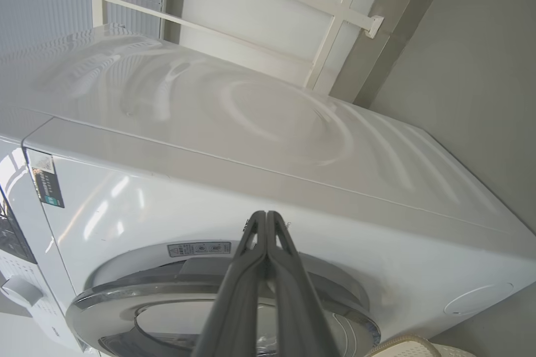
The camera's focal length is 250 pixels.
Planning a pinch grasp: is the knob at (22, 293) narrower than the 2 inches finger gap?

yes

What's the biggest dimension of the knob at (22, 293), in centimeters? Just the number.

5

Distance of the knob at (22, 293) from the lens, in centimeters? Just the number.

35

